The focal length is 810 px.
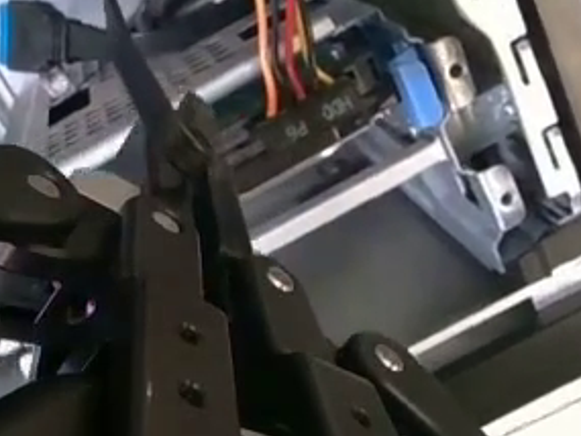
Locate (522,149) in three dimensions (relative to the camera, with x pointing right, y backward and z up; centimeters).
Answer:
(5.3, -20.0, 1.6)

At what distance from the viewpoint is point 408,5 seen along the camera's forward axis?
20.4 centimetres

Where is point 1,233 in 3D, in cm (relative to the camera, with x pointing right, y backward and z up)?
(-3.8, -10.1, -0.2)

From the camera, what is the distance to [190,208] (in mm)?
138

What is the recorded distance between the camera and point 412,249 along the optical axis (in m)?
0.26

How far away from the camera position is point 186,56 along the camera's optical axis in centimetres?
22.3

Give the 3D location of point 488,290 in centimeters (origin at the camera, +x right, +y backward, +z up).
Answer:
(4.9, -21.8, -1.8)

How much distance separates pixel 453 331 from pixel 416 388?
94 mm

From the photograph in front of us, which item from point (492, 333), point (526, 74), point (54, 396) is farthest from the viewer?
point (492, 333)

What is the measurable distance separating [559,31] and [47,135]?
138 millimetres

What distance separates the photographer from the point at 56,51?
0.25 m

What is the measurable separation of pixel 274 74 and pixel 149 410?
123 mm

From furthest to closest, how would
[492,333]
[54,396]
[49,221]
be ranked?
[492,333] → [49,221] → [54,396]

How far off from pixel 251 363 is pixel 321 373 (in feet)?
0.05

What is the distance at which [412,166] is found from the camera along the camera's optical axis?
0.671 ft

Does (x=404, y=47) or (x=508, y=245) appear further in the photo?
(x=508, y=245)

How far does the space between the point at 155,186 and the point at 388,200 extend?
0.577 feet

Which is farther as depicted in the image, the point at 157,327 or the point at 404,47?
the point at 404,47

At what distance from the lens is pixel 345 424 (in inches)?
3.63

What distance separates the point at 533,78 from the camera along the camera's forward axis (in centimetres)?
18.8

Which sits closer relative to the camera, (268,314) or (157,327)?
(157,327)

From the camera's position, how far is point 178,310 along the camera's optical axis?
0.316 ft

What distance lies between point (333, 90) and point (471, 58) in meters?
0.03
